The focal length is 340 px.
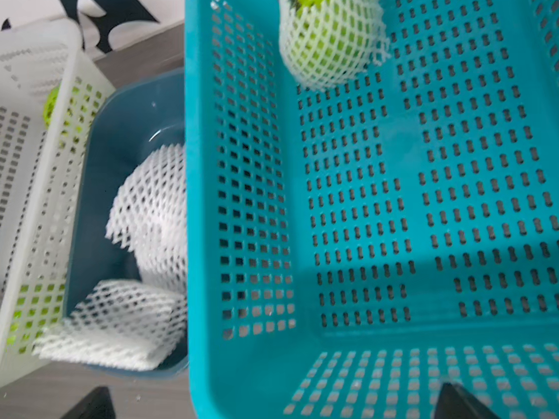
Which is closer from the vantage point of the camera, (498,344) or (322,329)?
(498,344)

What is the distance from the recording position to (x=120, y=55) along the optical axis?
1.488ft

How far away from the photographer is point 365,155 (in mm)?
278

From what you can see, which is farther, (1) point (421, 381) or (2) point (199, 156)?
(2) point (199, 156)

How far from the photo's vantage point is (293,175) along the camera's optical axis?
0.300 meters

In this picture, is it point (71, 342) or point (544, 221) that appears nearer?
point (544, 221)

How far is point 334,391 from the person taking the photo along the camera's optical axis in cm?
19.1

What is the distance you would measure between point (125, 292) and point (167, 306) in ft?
0.153

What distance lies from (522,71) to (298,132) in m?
0.175

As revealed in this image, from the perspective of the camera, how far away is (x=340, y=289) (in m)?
0.265

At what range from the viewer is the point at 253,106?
0.287 metres

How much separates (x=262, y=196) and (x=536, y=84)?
20.9 cm

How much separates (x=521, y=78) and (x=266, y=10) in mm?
217

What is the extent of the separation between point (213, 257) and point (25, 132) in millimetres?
429

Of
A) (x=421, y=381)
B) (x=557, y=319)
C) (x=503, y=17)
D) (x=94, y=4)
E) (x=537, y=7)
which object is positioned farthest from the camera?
(x=94, y=4)

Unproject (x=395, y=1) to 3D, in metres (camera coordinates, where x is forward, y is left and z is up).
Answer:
(0.294, -0.102, 0.170)

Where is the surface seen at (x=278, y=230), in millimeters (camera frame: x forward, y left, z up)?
(271, 1, -15)

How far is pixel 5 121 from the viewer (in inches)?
17.99

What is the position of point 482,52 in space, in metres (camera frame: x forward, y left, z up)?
(0.254, -0.154, 0.111)

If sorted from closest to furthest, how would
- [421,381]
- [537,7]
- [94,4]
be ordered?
[421,381] < [537,7] < [94,4]

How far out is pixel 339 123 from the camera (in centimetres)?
29.3

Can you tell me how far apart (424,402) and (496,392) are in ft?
0.113

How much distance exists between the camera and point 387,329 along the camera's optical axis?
0.245m
